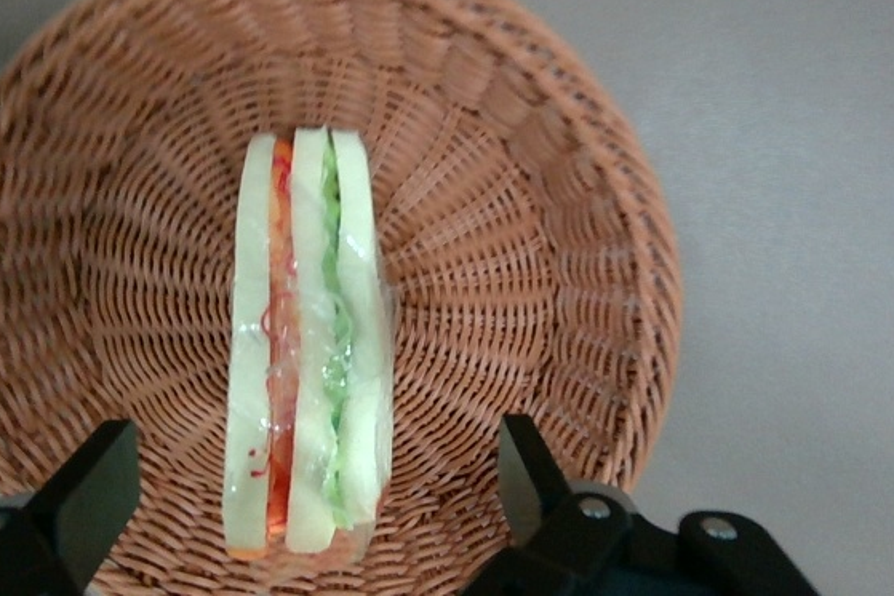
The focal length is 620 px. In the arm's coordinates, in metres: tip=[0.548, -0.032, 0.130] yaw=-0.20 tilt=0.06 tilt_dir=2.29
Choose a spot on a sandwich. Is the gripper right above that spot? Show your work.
Sandwich: at (311, 349)
Where the gripper would land: (370, 365)
Error right in the picture ~ -0.019 m
Error up in the picture ~ 0.006 m
Picture right, in the arm's axes = (cos(yaw), sin(yaw)) = (cos(-0.20), sin(-0.20)) = (0.980, -0.199)
Picture up, in the arm's axes = (-sin(yaw), cos(yaw)) = (0.199, 0.980)
Move = error right * picture right + error up * picture up = -0.019 * (0.980, -0.199) + 0.006 * (0.199, 0.980) = (-0.017, 0.010) m
Target = tip + move = (0.548, -0.032) + (-0.017, 0.010) = (0.531, -0.022) m
Distance to move = sqrt((-0.017)**2 + 0.010**2) = 0.01972 m
Lined up (within 0.02 m)? 0.01972 < 0.02, so yes
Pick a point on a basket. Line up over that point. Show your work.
Basket: at (79, 229)
Where the gripper would land: (370, 365)
Error right in the picture ~ -0.139 m
Error up in the picture ~ 0.034 m
Picture right, in the arm's axes = (cos(yaw), sin(yaw)) = (cos(-0.20), sin(-0.20)) = (0.980, -0.199)
Picture up, in the arm's axes = (-sin(yaw), cos(yaw)) = (0.199, 0.980)
Move = error right * picture right + error up * picture up = -0.139 * (0.980, -0.199) + 0.034 * (0.199, 0.980) = (-0.129, 0.061) m
Target = tip + move = (0.548, -0.032) + (-0.129, 0.061) = (0.419, 0.029) m
Distance to move = sqrt((-0.129)**2 + 0.061**2) = 0.143 m
Lined up before the move (within 0.02 m)? 0.143 >= 0.02, so no
